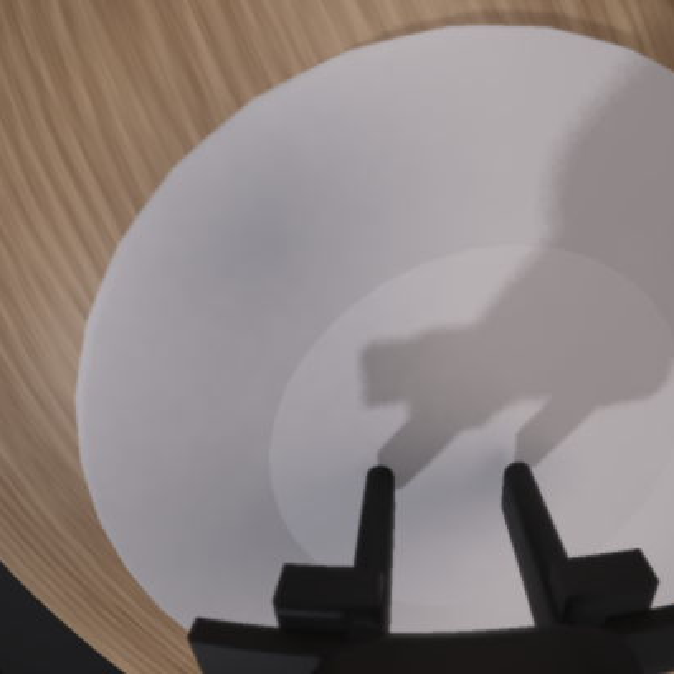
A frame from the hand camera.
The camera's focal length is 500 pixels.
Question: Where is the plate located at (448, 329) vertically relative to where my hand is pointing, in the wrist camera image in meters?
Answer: 0.043 meters up

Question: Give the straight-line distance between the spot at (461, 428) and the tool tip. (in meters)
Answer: 0.017 meters

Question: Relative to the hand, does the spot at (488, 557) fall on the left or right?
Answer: right

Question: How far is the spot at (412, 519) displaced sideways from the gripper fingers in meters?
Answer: 0.009 meters to the left

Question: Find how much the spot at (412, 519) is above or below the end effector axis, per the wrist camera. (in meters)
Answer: 0.017 meters down

